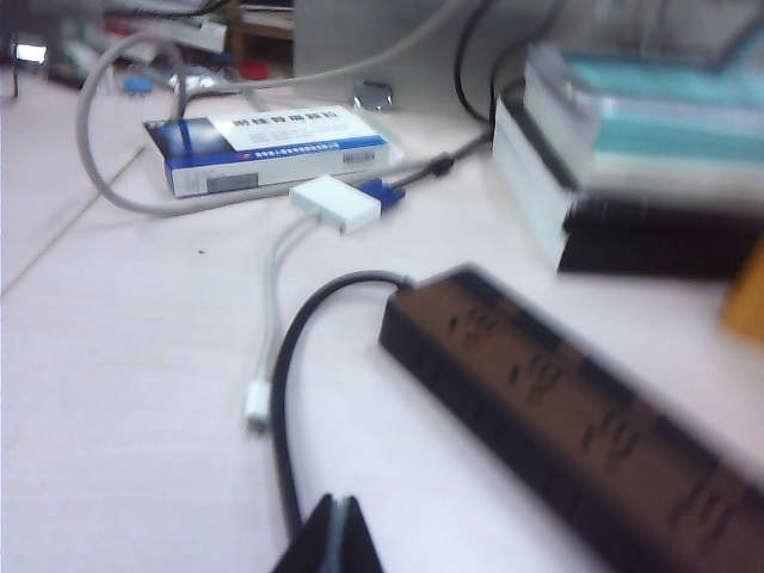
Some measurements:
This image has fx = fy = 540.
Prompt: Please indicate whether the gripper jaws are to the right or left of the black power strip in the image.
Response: Left

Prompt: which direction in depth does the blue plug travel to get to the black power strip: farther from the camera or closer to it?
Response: Closer

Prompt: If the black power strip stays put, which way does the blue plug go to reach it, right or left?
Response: Right

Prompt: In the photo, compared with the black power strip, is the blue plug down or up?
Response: Up

